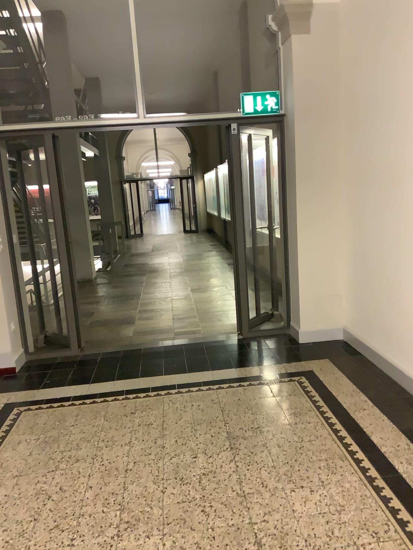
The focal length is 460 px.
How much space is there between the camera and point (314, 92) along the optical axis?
4062 millimetres

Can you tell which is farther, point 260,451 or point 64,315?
point 64,315

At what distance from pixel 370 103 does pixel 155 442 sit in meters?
2.89

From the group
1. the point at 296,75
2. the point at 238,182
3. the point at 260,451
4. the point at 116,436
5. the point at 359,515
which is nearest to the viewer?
the point at 359,515

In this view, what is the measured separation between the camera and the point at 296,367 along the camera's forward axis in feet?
12.4

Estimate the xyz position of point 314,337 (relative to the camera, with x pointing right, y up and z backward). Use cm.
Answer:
(105, -66, -441)

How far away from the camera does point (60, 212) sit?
434 cm

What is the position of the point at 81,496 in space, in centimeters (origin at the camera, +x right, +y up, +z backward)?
(-63, -116, -232)

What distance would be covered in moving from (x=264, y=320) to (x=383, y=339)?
158 cm

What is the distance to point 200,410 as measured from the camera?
316 cm

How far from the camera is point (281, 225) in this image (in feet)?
15.5

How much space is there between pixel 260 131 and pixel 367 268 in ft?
6.10

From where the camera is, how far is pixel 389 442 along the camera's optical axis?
103 inches

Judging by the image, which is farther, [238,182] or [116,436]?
[238,182]

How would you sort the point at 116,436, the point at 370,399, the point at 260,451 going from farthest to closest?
the point at 370,399 → the point at 116,436 → the point at 260,451

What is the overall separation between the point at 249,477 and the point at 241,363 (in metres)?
1.63

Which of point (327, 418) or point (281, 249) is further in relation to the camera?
point (281, 249)

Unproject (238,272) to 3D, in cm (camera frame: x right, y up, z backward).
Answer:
(33, -4, -452)

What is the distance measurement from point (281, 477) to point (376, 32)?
307cm

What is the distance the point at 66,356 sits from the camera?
4.39 meters

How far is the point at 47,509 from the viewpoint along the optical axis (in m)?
2.25

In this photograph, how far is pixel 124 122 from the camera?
4246 millimetres

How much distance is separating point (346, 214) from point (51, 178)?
2742 mm
